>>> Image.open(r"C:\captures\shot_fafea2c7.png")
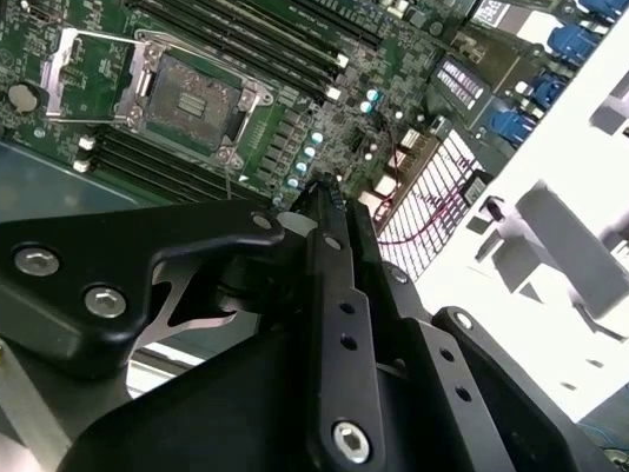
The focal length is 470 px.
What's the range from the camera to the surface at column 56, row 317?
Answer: 0.066 meters from the camera.
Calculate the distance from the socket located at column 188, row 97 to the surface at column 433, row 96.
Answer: It comes to 0.174 meters.
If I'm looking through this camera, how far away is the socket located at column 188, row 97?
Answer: Close to 0.335 meters.
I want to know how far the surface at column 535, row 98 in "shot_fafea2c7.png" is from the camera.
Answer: Estimated at 0.219 meters.
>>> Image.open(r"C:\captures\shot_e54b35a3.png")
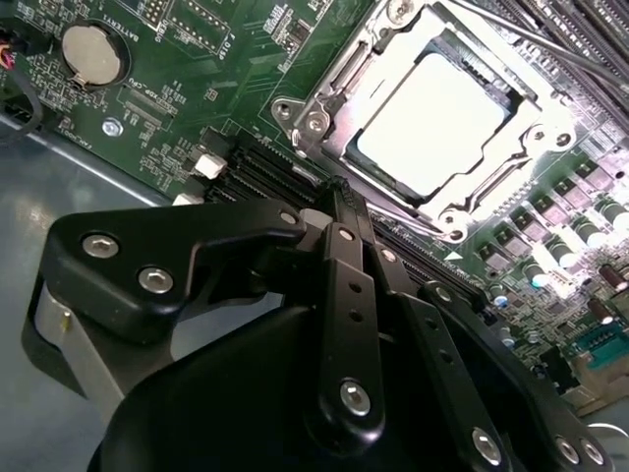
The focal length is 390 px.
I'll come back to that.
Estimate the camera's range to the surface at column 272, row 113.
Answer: It's roughly 0.151 meters from the lens.
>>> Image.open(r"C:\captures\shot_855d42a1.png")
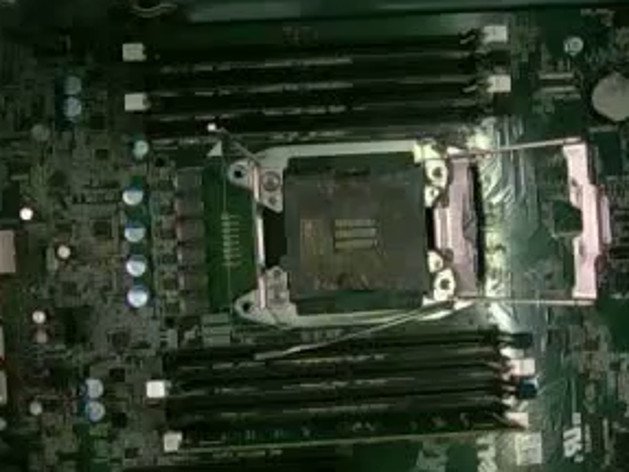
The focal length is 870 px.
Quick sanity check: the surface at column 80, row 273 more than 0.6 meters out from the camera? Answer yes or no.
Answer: no
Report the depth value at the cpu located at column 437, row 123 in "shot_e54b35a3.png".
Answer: It's 0.143 meters away.
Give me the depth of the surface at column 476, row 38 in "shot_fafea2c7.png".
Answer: The depth is 0.275 meters.
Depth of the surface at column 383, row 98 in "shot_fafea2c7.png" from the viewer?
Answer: About 0.336 meters from the camera.
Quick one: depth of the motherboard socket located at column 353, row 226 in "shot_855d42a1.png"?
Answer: About 0.368 meters.
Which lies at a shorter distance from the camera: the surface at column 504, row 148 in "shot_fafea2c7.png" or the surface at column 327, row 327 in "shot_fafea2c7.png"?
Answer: The surface at column 327, row 327 in "shot_fafea2c7.png" sits closer.
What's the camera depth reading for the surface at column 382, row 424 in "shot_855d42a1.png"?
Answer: Around 0.368 meters.
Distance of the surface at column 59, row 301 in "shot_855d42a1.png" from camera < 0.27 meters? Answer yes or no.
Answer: no
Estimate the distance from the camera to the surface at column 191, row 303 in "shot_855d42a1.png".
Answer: I'd say 0.355 meters.
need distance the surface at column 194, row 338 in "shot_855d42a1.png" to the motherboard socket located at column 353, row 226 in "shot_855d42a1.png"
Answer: ~0.081 meters
